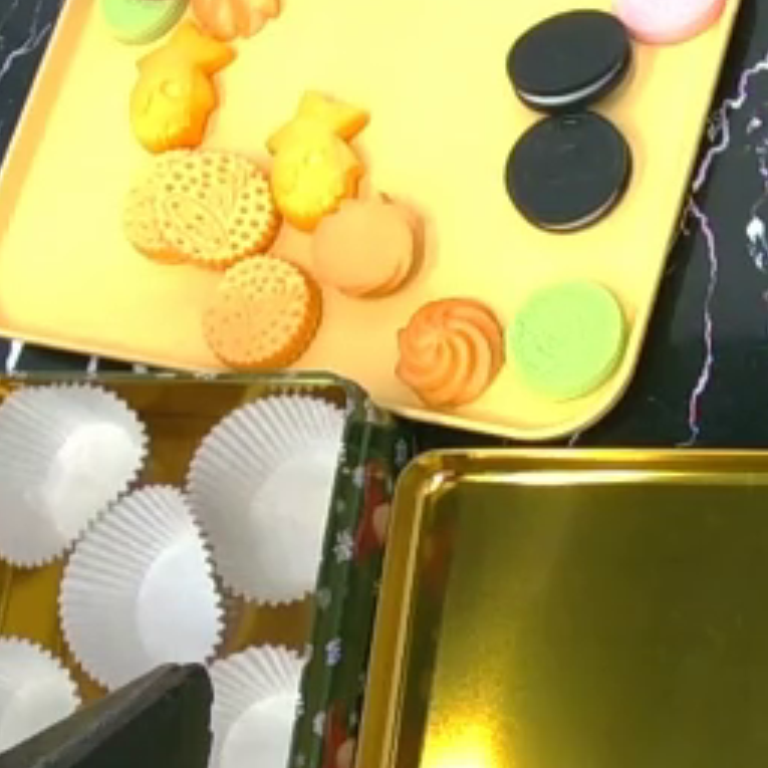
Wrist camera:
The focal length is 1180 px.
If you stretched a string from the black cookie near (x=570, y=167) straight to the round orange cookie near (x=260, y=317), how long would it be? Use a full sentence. The 3D distance between the black cookie near (x=570, y=167) and the round orange cookie near (x=260, y=317) comes to 13.1 centimeters.
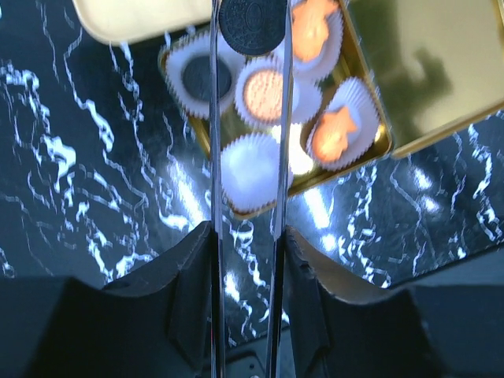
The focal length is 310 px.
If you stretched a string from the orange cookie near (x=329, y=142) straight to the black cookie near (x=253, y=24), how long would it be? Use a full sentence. The 3D distance between the orange cookie near (x=329, y=142) and the black cookie near (x=253, y=24) comes to 18.8 centimeters.
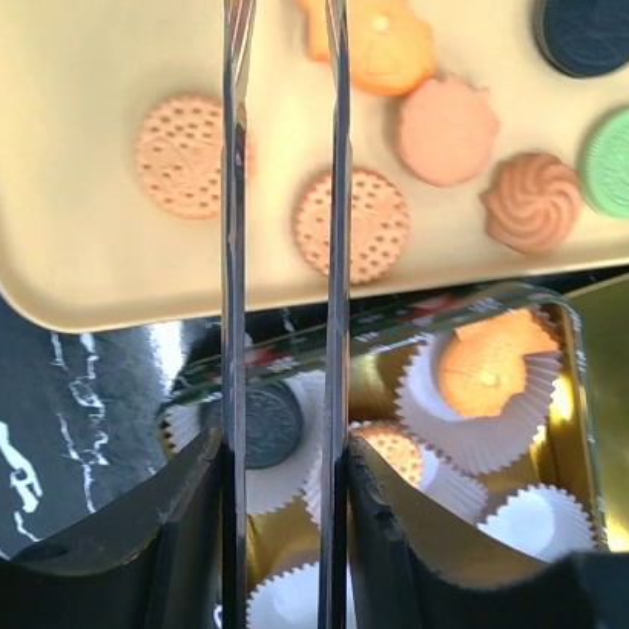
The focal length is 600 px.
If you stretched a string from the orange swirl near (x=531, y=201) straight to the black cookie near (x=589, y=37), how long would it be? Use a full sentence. The 3D distance between the orange swirl near (x=531, y=201) and the black cookie near (x=589, y=37) comes to 6.4 centimeters.
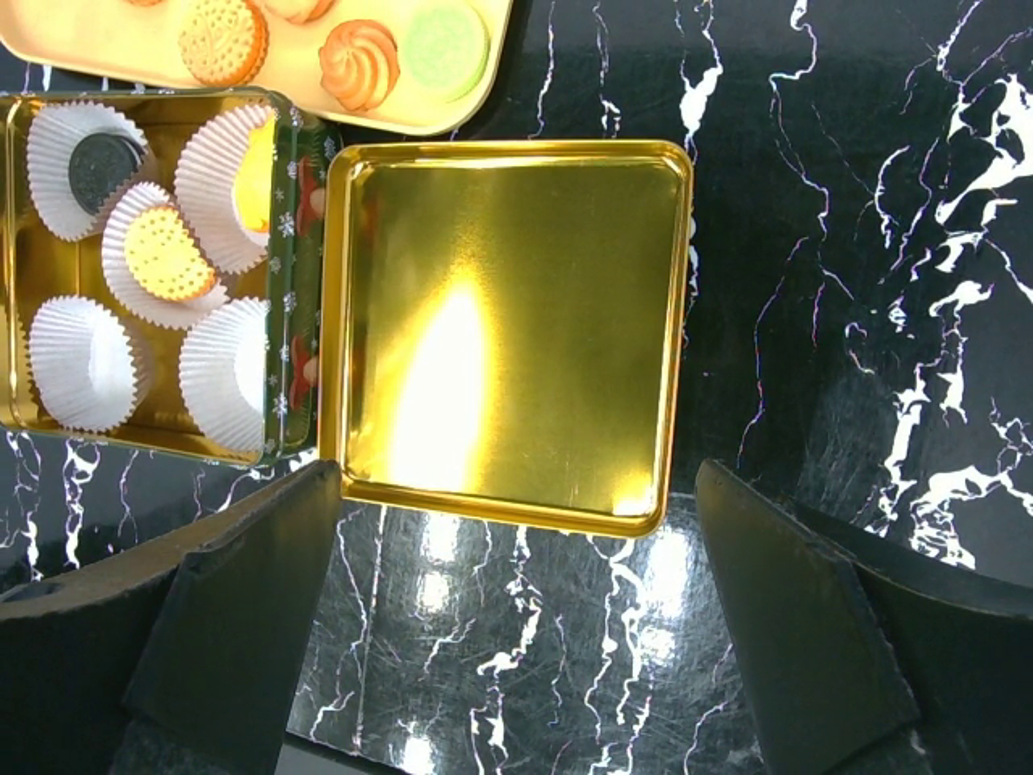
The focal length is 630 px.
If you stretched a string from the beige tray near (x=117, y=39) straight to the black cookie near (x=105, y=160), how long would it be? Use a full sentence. The 3D distance between the beige tray near (x=117, y=39) and the black cookie near (x=105, y=160) comes to 7.2 centimeters.
